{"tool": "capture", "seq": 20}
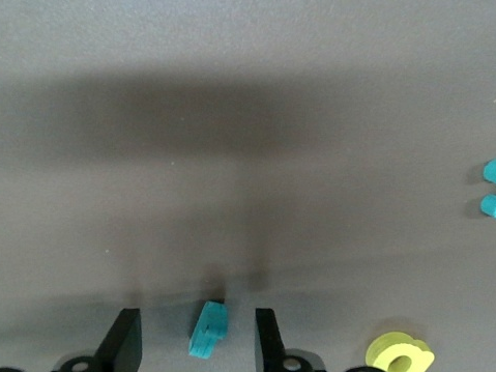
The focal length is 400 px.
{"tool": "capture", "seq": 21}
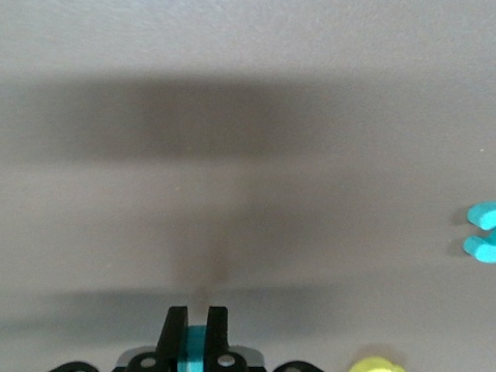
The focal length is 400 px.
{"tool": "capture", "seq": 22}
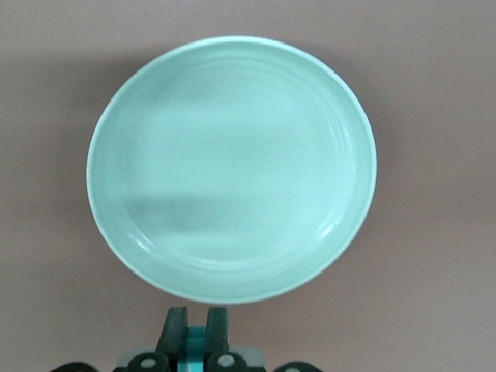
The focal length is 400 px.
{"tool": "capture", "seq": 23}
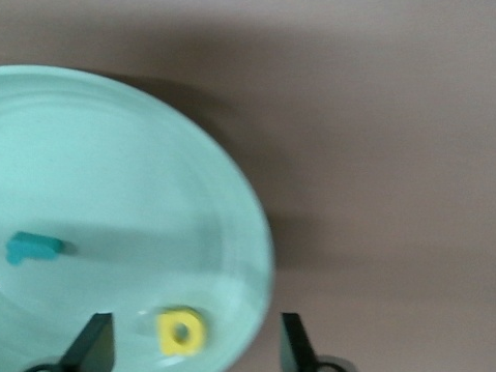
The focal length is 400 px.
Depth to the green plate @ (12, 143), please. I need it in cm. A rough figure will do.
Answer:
18
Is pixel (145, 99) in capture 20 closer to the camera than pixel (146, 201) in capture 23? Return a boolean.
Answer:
True
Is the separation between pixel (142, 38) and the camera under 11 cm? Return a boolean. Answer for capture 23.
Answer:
False
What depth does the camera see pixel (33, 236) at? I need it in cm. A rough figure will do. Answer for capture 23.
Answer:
20
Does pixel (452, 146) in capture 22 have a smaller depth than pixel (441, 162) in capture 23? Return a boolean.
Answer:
False
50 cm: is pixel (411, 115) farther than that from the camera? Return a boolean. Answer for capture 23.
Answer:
False
